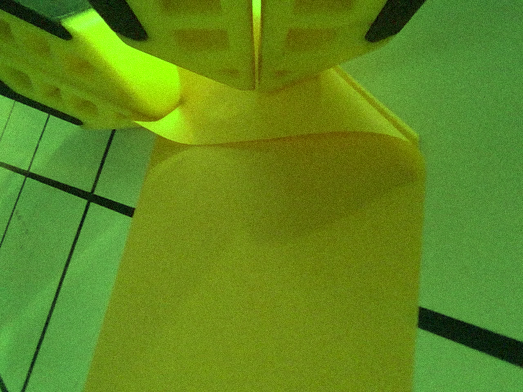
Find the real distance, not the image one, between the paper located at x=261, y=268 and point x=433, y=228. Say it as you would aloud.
Four centimetres.
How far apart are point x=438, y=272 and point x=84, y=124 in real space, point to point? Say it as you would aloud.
Fourteen centimetres.
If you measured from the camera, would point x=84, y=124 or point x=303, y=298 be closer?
Point x=303, y=298.
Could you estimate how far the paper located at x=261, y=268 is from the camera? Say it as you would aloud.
Nine centimetres.
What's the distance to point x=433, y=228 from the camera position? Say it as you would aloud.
Six centimetres.
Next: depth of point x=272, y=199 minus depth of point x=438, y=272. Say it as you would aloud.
Three centimetres.
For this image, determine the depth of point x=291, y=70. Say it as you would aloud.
Eight centimetres.
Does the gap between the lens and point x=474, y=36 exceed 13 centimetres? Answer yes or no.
No.
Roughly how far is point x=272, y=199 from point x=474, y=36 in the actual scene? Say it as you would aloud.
Six centimetres.
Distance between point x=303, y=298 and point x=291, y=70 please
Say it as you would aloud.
Five centimetres.
